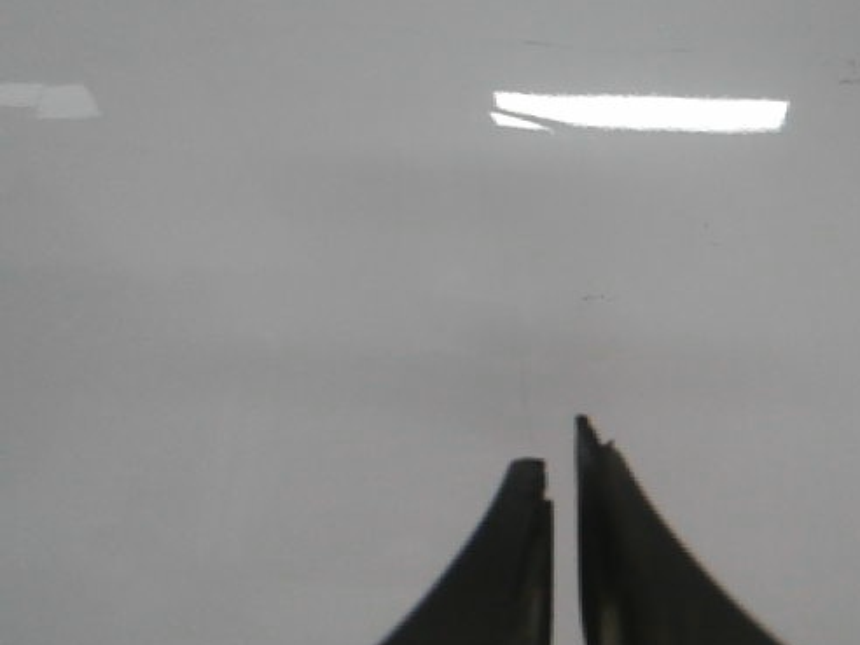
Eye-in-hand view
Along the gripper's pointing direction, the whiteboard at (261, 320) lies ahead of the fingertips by 22.2 centimetres.
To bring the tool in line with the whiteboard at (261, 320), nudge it left.
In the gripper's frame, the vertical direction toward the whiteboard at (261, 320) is down.
